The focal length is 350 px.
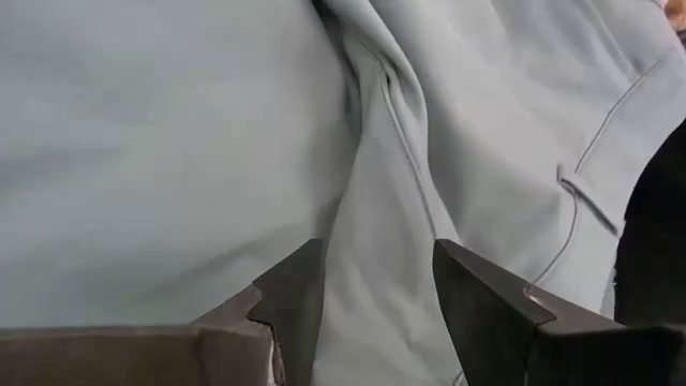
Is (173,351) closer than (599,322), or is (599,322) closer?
(173,351)

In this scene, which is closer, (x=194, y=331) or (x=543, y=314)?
(x=194, y=331)

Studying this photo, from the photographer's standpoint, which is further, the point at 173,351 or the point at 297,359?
the point at 297,359

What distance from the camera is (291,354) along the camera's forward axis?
69 mm

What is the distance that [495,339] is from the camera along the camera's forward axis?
69 mm

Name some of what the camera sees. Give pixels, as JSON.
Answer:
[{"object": "grey-green garment", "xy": [370, 311]}]

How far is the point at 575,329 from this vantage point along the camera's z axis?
0.183 feet

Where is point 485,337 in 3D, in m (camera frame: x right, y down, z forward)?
(0.029, 0.030, 0.073)

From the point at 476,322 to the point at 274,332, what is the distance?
4.5 cm

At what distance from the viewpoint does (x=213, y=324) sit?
0.057 meters

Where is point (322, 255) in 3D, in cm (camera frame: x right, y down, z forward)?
(-0.7, 1.7, 10.1)

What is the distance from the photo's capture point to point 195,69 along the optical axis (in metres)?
0.125

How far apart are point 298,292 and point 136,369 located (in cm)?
3.9

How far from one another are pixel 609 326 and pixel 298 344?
5.8 cm

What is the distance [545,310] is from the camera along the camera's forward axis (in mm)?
62

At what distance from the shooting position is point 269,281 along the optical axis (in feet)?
0.249

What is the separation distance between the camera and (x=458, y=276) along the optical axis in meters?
0.085

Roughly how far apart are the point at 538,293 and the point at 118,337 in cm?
7.1
